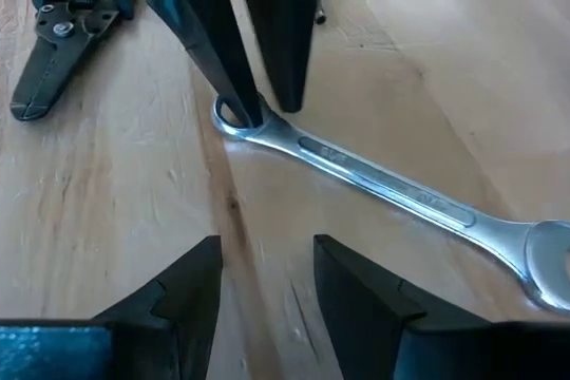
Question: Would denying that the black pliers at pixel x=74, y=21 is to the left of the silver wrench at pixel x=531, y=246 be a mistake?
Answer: yes

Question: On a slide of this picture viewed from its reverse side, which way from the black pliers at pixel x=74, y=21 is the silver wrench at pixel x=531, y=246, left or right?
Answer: left

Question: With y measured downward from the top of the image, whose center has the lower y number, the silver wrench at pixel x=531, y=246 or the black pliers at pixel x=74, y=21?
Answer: the black pliers

